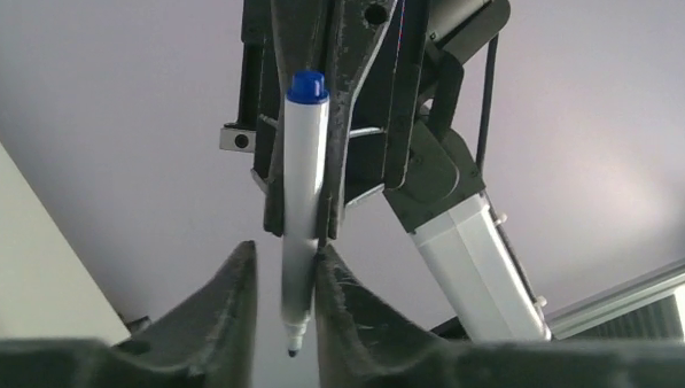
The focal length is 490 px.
Which lies at the greater depth: point (638, 24) or point (396, 200)? point (638, 24)
From point (583, 332), how far is point (396, 200) (cm)? Just the number. 70.5
Compared with point (457, 12), is point (583, 332) closer to the camera? No.
Point (110, 219): how much farther than point (243, 105) (cm)? Just the number. 46.9
Say the depth of point (200, 333). Measure in cm. Just the number. 7.9
